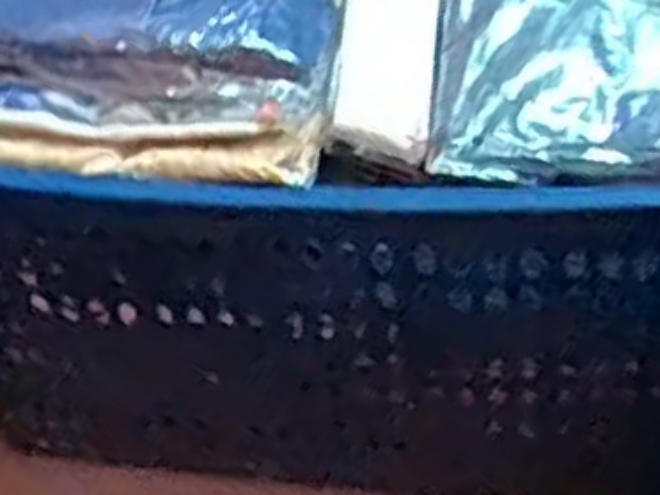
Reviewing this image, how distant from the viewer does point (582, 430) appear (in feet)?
2.289

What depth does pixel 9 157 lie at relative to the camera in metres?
0.589

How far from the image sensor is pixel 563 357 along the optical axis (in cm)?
64.3

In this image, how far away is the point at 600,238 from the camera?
1.810 ft

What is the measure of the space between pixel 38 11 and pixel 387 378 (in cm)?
26.0

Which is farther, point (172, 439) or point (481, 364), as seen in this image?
point (172, 439)

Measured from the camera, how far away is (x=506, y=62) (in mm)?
615

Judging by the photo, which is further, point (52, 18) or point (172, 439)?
point (172, 439)

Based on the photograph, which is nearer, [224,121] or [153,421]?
[224,121]

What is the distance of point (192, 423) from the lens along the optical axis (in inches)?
29.01

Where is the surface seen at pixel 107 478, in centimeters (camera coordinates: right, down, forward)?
(-14.1, 14.6, 80.2)

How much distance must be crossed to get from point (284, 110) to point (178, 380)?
0.643 feet

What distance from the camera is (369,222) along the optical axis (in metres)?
0.557

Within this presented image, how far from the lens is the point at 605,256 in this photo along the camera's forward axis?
0.563 metres

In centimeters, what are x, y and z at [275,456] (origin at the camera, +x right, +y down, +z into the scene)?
(-3.2, 12.5, 75.8)

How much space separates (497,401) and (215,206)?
207 millimetres

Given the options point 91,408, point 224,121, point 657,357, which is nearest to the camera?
point 224,121

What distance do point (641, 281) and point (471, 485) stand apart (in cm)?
22.2

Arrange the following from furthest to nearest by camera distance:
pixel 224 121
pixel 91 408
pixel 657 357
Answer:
1. pixel 91 408
2. pixel 657 357
3. pixel 224 121

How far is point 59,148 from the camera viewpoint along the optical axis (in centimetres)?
59.0

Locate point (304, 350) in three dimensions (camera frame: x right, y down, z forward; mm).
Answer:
(-13, 53, 661)

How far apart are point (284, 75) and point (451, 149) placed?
0.086 metres

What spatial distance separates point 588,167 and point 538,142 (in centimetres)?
2.6
